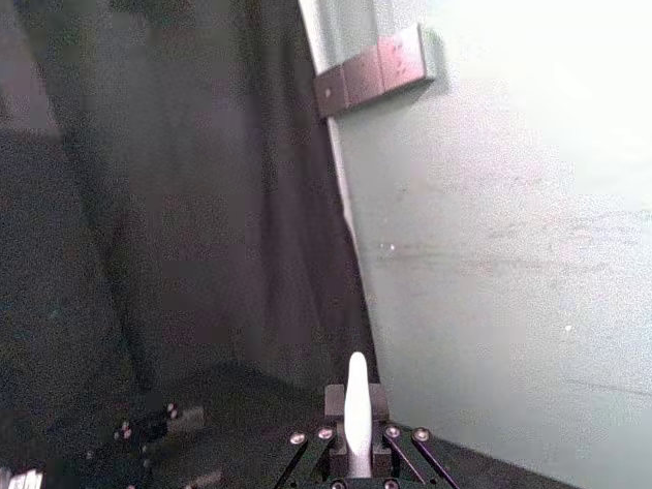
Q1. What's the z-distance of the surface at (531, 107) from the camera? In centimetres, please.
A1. 61.0

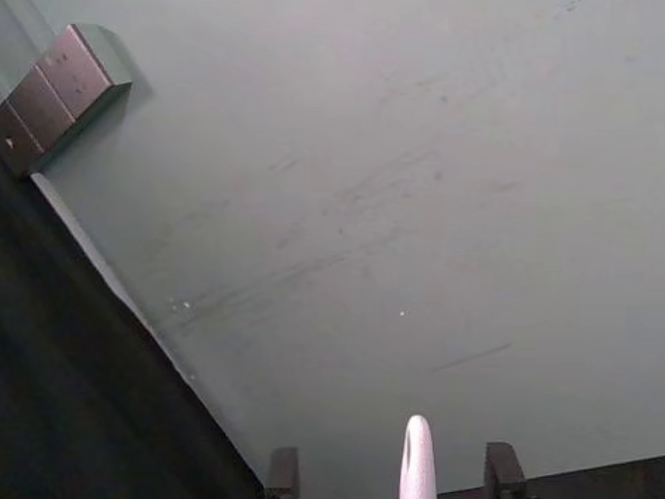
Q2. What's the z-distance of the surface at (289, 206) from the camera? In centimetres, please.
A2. 72.7

